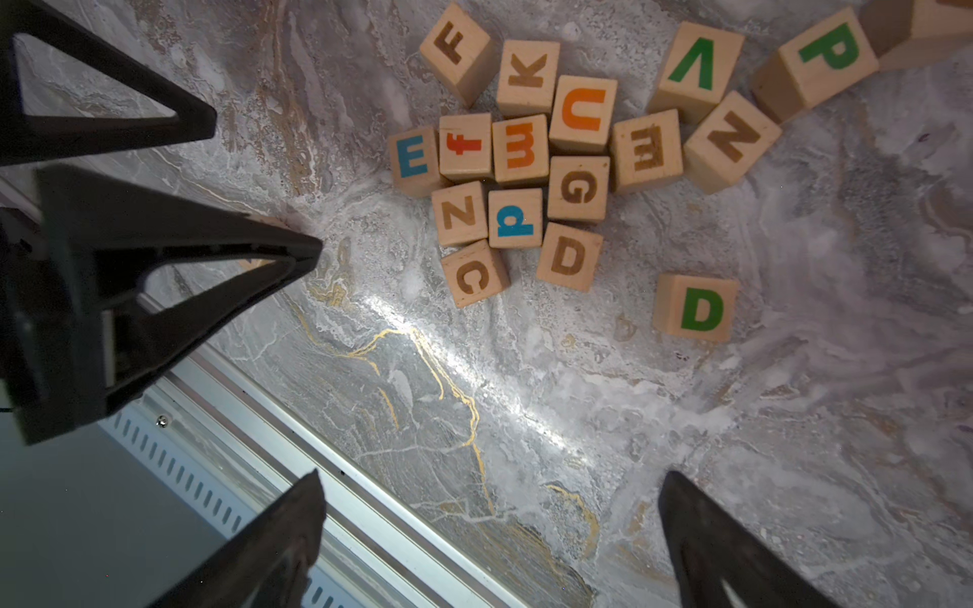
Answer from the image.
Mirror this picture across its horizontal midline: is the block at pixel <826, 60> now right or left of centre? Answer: right
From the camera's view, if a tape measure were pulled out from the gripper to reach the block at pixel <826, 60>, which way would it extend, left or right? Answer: right
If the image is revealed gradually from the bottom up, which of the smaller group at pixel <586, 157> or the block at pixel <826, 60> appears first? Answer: the smaller group
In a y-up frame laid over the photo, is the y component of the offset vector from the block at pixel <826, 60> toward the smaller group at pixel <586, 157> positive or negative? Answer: negative
